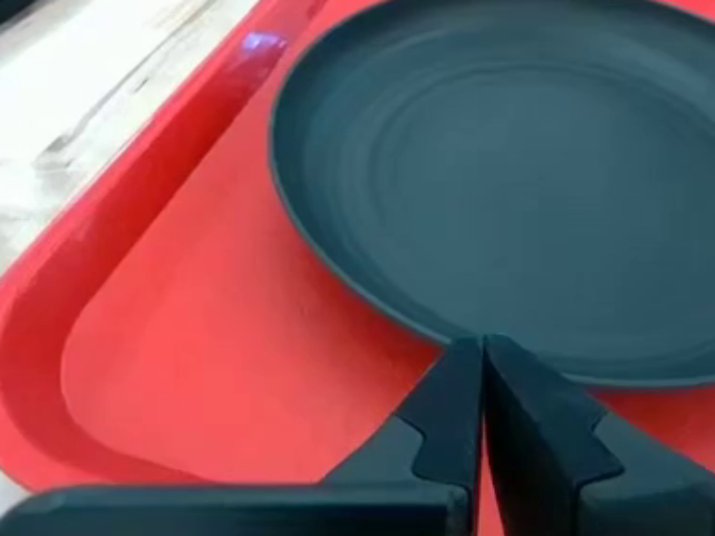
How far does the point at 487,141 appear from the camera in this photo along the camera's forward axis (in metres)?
0.290

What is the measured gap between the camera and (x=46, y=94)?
1.090 feet

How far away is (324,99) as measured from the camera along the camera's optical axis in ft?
0.943

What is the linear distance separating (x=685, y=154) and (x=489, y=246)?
0.117 m

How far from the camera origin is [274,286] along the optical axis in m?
0.248

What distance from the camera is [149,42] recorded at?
0.363 m

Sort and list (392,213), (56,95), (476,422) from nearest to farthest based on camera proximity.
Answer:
(476,422) < (392,213) < (56,95)

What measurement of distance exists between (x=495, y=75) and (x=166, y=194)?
17.5 cm

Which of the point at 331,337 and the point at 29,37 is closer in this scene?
the point at 331,337

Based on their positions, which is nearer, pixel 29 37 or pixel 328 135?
pixel 328 135

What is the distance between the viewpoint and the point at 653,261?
24.0 cm

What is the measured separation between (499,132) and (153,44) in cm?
20.6

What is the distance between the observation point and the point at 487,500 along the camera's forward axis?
7.42 inches

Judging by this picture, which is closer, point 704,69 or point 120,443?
point 120,443

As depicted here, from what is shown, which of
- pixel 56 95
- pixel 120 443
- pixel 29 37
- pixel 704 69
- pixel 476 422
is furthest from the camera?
pixel 29 37

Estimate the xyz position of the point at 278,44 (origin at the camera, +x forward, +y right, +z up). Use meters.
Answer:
(0.348, -0.043, 0.125)

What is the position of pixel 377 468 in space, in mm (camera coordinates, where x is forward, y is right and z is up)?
(62, 2, -20)

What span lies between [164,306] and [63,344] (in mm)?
36

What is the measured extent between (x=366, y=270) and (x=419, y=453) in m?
0.173

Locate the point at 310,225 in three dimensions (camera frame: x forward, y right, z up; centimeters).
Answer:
(23.2, -1.7, 1.6)

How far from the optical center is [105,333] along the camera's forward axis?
236mm

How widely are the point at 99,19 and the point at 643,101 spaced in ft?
1.035

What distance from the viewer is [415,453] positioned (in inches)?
2.53
